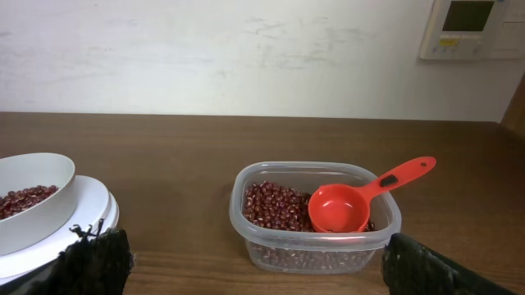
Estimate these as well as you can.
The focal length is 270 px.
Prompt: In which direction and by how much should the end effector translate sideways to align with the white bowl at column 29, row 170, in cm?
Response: left by 27.2 cm

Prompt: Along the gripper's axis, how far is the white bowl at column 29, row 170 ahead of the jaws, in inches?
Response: approx. 7.7 in

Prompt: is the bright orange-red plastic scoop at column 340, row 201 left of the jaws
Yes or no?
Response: no

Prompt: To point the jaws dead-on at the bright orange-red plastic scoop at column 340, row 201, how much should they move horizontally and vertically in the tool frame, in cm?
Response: right by 8.5 cm, down by 10.2 cm

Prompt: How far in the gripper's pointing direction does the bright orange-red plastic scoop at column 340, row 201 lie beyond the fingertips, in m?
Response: approx. 0.166 m

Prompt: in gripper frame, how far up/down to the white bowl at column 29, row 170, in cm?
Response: down by 8.3 cm

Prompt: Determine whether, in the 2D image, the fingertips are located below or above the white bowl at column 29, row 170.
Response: below

